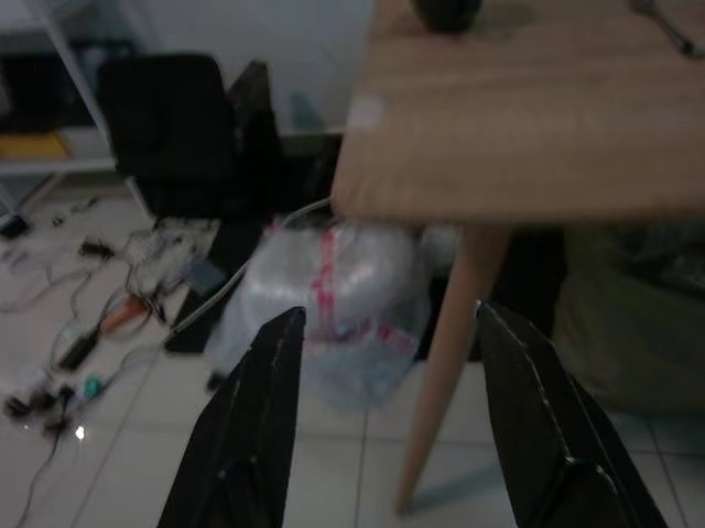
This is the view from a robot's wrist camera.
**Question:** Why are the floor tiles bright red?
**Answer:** They are not red; they are whitish.

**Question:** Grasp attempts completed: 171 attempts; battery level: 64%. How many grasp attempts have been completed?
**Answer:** 171 attempts.

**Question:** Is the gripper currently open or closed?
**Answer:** The gripper is open.

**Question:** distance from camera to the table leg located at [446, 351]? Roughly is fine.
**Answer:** 47 cm

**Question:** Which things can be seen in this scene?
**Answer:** A wooden table, a clear plastic bag with red markings, tangled cables, a dark chair-like object, a white-framed shelf or desk and a tiled floor are in view.

